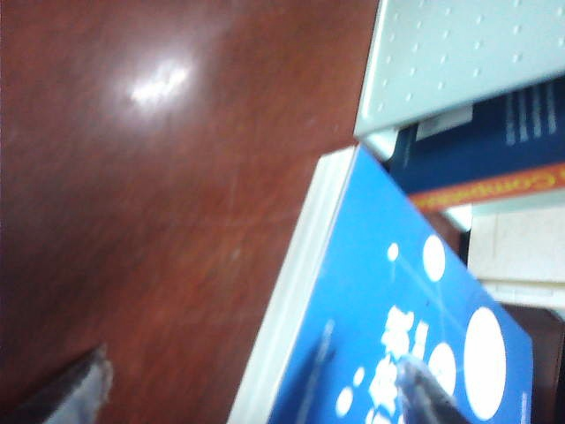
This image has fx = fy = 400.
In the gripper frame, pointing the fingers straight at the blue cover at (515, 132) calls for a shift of 10.1 cm to the right and 2.7 cm up.
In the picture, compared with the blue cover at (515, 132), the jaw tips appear lower.
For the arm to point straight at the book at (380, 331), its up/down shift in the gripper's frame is 4.2 cm down.
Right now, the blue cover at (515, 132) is 14.4 cm from the gripper tips.
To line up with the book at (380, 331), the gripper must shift right.
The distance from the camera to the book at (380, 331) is 16.3 cm.
